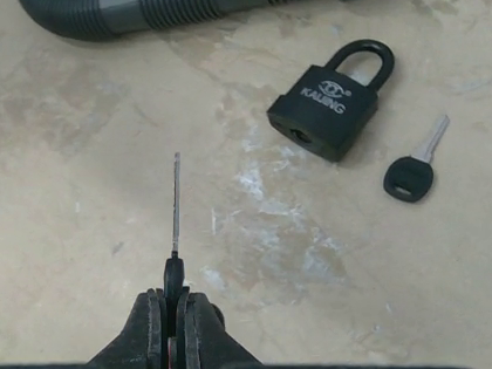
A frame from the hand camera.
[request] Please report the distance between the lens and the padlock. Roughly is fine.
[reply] Around 32 centimetres.
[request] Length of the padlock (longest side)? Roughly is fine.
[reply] Around 9 centimetres.
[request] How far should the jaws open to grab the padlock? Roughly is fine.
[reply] Around 5 centimetres.
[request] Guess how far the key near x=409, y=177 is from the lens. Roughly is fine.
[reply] Around 31 centimetres.
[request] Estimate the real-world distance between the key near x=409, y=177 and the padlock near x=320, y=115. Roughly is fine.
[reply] Around 7 centimetres.
